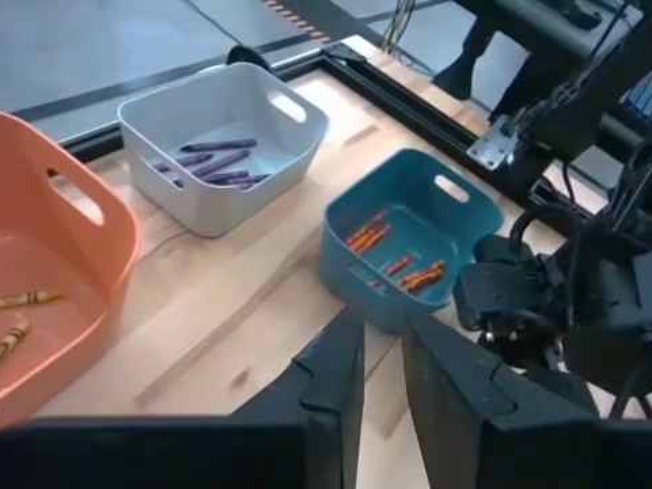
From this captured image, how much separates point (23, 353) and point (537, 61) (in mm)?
950

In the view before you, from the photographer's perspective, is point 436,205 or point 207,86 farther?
point 436,205

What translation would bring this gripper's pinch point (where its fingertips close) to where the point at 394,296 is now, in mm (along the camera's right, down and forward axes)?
(46, 26, 275)

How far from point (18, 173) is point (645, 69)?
604 mm

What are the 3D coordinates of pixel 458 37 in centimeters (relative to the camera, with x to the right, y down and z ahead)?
(103.4, -161.4, 338.2)

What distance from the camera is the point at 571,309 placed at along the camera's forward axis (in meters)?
0.287

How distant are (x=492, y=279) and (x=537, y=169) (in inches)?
13.90

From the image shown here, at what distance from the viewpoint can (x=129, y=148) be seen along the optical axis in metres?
0.427

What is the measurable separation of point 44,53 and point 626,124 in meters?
2.123

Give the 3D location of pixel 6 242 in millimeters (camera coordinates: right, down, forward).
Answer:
(-269, -2, 378)

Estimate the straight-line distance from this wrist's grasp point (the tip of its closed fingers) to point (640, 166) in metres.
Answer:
0.265

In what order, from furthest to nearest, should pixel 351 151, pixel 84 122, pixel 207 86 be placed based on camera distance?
1. pixel 84 122
2. pixel 351 151
3. pixel 207 86

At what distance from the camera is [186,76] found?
206.2cm

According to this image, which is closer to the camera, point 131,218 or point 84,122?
point 131,218

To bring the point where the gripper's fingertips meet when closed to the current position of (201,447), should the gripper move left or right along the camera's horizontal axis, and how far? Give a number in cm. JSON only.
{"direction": "left", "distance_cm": 2.5}

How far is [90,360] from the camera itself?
325mm

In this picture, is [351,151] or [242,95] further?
[351,151]

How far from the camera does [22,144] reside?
32.4cm

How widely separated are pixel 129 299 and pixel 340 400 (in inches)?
14.46

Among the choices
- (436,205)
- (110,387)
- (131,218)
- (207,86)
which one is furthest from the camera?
(436,205)

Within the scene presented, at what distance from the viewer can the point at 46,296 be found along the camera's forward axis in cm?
35.8

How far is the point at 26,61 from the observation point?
71.31 inches

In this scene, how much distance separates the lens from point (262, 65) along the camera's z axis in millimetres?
634

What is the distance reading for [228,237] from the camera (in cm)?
46.0

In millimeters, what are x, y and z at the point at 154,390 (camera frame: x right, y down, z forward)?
(-133, 113, 344)

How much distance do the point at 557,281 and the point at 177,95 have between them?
408 mm

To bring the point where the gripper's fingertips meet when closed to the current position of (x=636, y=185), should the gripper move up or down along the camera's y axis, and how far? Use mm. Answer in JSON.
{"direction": "up", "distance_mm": 58}
